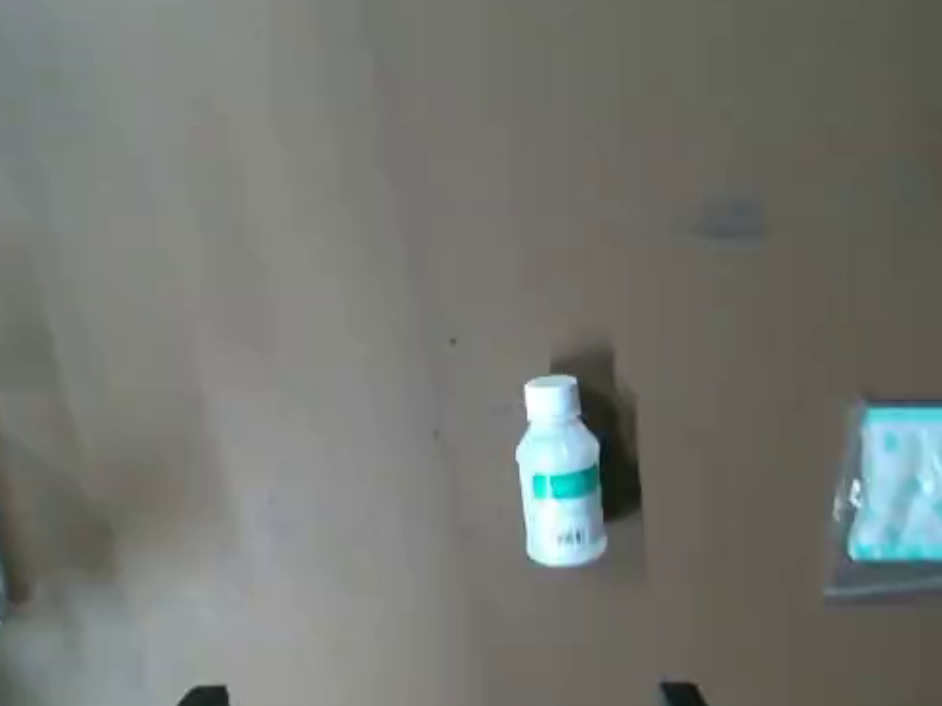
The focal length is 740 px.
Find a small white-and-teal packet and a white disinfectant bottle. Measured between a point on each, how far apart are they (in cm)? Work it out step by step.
Small white-and-teal packet: pixel (922, 467), depth ≈ 40.7 cm
White disinfectant bottle: pixel (558, 450), depth ≈ 38.9 cm
Offset across the image ≈ 20.4 cm
Depth offset = 40.7 − 38.9 = 1.8 cm
Total distance = √(offset across the image² + depth offset²) = √(20.4² + 1.8²) = 20.5 cm
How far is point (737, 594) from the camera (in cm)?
44.1
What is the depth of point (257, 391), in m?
0.438
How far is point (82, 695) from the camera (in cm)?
51.9
